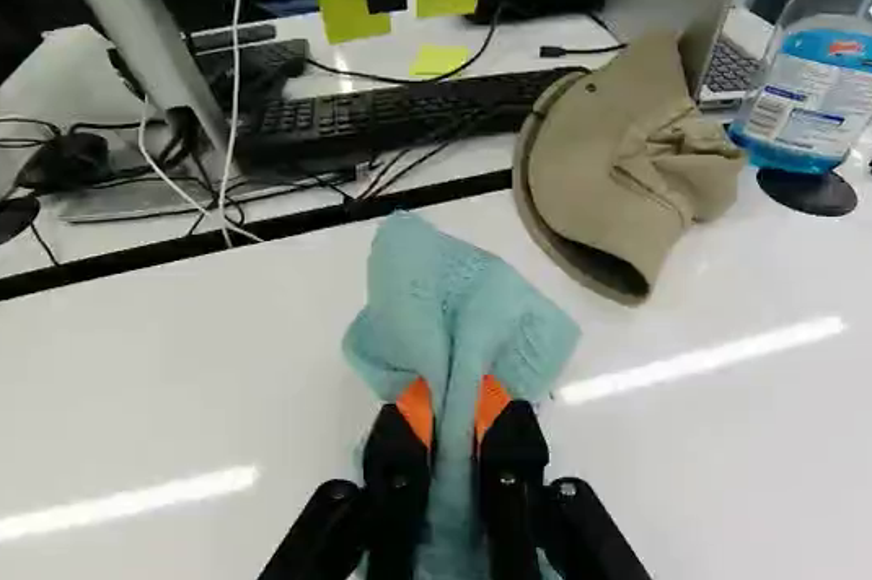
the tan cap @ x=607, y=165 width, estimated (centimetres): 21.4
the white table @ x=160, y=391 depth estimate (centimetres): 28.4
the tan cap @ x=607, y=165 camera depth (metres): 0.378
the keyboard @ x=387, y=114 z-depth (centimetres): 42.9
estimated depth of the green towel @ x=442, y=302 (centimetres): 16.0
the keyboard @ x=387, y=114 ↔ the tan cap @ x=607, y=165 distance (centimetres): 24.1
